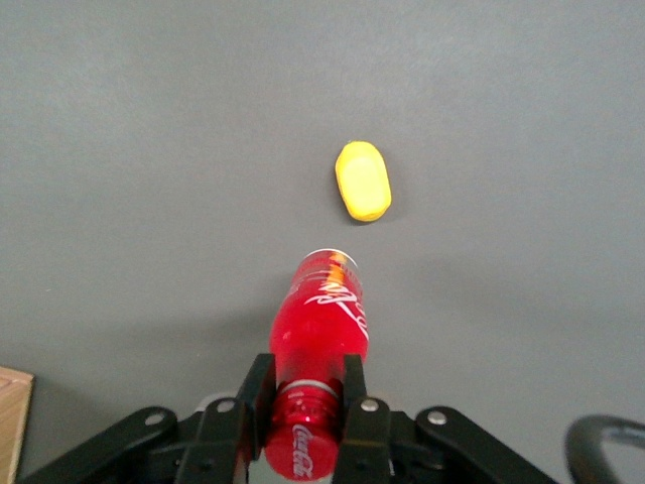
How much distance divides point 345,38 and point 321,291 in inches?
12.29

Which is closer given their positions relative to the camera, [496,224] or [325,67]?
[325,67]

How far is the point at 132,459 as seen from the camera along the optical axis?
94 mm

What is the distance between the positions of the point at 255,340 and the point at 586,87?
0.46 meters

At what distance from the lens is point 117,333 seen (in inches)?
18.00

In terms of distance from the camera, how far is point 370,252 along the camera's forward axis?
440mm

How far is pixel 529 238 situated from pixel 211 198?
0.36 meters

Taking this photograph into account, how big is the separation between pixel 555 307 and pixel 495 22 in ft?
1.05

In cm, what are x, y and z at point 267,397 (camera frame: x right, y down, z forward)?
(-2.1, 5.4, 13.3)

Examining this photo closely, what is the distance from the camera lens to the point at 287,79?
0.41m

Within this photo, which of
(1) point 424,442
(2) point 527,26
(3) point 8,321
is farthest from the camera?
(3) point 8,321

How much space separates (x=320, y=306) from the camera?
0.19 metres

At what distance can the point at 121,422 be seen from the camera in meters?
0.10

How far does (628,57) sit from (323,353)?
467 millimetres

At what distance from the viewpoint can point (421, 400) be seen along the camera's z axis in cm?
47.2

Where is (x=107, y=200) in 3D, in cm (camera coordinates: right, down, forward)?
(-24.6, -4.7, 43.0)

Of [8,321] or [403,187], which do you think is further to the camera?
[8,321]

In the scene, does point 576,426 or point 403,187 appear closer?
point 403,187

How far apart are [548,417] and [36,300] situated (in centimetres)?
63.3

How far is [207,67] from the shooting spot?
0.41m

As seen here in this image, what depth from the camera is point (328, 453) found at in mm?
121

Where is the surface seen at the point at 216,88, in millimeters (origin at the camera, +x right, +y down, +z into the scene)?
(-118, -163, 410)

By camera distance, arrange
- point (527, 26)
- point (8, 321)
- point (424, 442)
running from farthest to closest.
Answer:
1. point (8, 321)
2. point (527, 26)
3. point (424, 442)
